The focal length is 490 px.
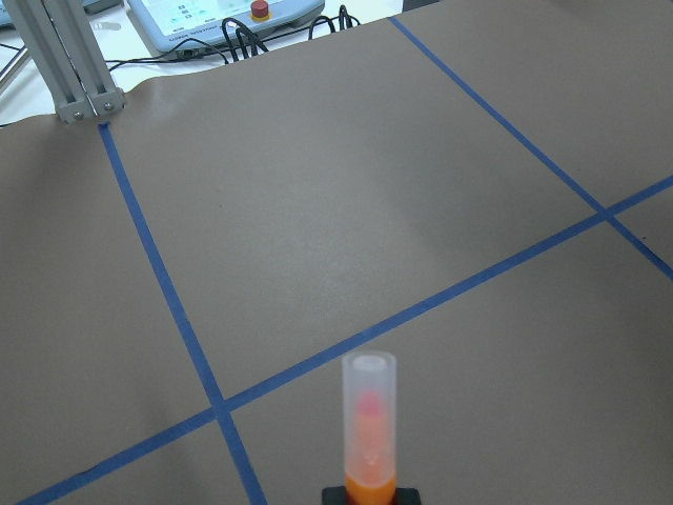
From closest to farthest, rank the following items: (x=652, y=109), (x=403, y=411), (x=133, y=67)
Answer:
(x=403, y=411)
(x=652, y=109)
(x=133, y=67)

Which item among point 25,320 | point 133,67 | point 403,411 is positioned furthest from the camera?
point 133,67

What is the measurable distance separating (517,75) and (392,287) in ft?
1.155

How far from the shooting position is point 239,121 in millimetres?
546

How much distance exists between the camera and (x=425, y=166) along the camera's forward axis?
0.509m

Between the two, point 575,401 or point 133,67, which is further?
point 133,67

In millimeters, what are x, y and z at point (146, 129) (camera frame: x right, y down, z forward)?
(-209, -137, 536)

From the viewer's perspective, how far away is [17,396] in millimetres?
367

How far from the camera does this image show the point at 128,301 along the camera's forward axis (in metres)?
0.415

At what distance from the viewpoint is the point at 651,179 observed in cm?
50.4

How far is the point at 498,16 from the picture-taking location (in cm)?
67.6

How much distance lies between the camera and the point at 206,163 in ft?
1.667

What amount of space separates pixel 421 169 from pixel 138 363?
32.4 centimetres

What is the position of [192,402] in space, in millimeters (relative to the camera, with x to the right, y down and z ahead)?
(-108, 111, 366)

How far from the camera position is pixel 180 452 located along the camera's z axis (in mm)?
345

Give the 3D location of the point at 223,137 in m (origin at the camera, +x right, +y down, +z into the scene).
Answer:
(-0.123, -0.128, 0.531)

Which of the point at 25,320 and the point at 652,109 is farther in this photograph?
the point at 652,109

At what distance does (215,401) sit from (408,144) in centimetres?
32.7

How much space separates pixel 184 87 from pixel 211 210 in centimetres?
19.7

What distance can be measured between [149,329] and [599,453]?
13.95 inches

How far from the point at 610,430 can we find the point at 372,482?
0.953 feet

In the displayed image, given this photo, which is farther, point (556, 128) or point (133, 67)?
point (133, 67)

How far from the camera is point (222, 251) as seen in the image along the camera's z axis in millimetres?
445
